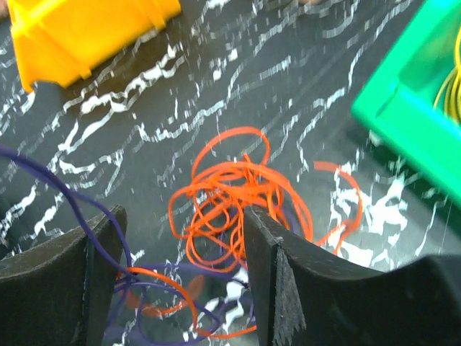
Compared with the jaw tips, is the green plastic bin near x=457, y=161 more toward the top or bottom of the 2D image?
Top

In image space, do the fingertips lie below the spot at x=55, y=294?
No

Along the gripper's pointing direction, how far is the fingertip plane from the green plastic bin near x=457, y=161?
18mm

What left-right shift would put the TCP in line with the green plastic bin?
Right: 135mm

